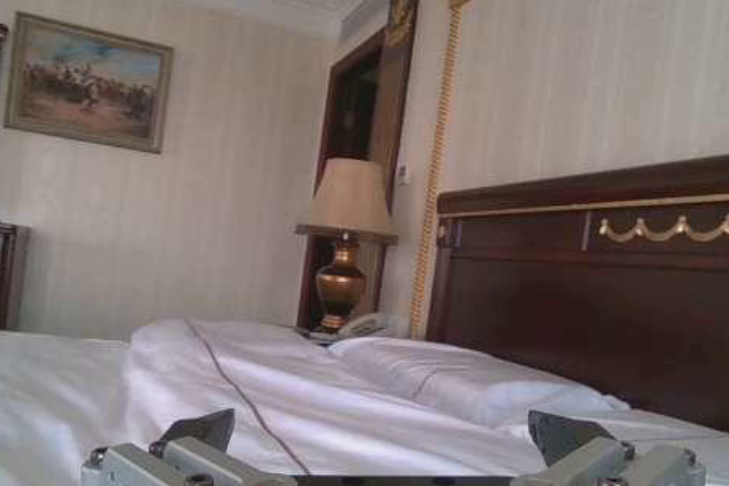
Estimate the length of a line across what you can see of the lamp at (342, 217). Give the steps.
Real size ≈ 58.0 cm
Endpoints: (331, 160), (359, 299)
Size in pixels = √((359 − 331)² + (299 − 160)²) = 142 px
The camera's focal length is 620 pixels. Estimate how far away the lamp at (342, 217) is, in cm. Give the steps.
Distance from the camera = focal length × real size / size in pixels = 620 × 58.0 / 142 = 253.2 cm
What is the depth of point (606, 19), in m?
1.633
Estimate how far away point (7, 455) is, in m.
0.680
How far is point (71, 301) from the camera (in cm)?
339.2
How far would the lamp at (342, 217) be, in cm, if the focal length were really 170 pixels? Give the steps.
Distance from the camera = focal length × real size / size in pixels = 170 × 58.0 / 142 = 69.4 cm
